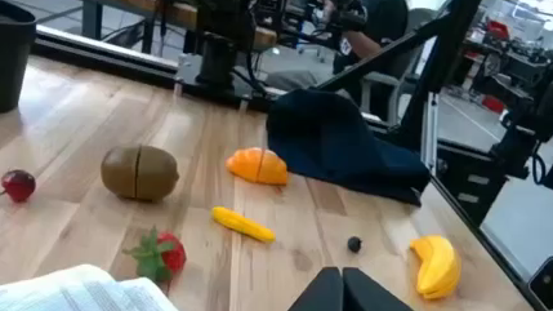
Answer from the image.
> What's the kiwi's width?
6.7 cm
